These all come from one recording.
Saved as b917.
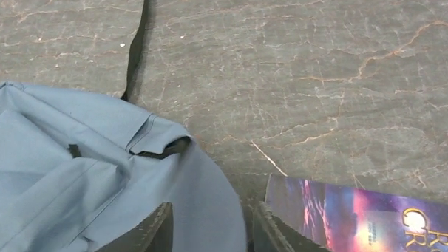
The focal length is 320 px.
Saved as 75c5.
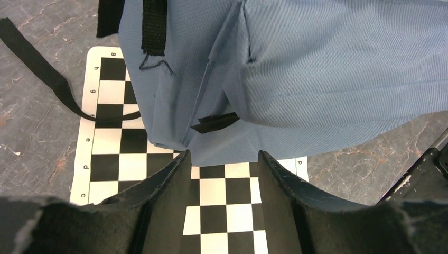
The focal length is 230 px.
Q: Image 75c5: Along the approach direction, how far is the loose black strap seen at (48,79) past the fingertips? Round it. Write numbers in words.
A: eighteen centimetres
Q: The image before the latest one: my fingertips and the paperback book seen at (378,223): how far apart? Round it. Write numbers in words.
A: twenty-three centimetres
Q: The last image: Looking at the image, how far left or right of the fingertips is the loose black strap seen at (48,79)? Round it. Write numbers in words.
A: left: twenty-six centimetres
